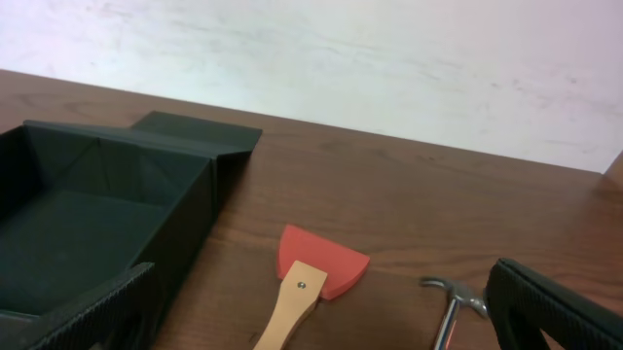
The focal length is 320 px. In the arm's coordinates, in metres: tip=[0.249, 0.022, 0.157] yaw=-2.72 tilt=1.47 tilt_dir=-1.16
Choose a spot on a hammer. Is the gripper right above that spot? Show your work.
Hammer: at (461, 297)
Spot straight below the gripper: below the image
Error right in the image ≈ 0.172 m
Error up in the image ≈ 0.143 m
Image right, in the arm's axes = (cos(yaw), sin(yaw)) = (cos(-2.72), sin(-2.72)) = (-0.912, -0.409)
Image up, in the arm's axes = (-sin(yaw), cos(yaw)) = (0.409, -0.912)
Move = error right × image right + error up × image up = 0.172 × (-0.912, -0.409) + 0.143 × (0.409, -0.912) = (-0.098, -0.201) m
Goal = tip + move = (0.249, 0.022) + (-0.098, -0.201) = (0.151, -0.179) m
Length of the move = √((-0.098)² + (-0.201)²) = 0.224 m
Lined up (within 0.02 m)? 0.224 ≥ 0.02, so no
